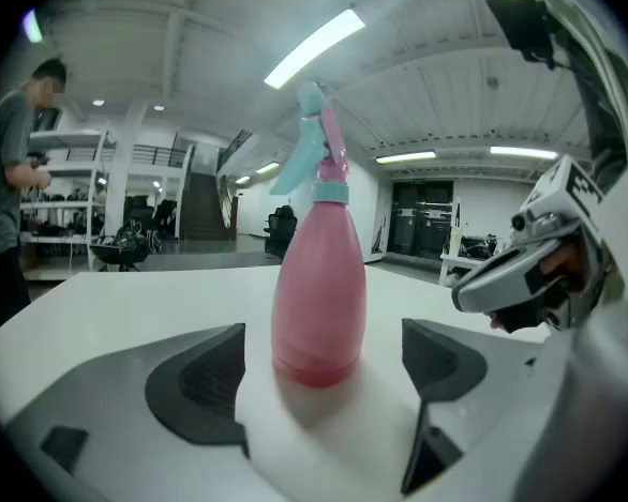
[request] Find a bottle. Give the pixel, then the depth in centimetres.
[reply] (x=319, y=294), 11 cm
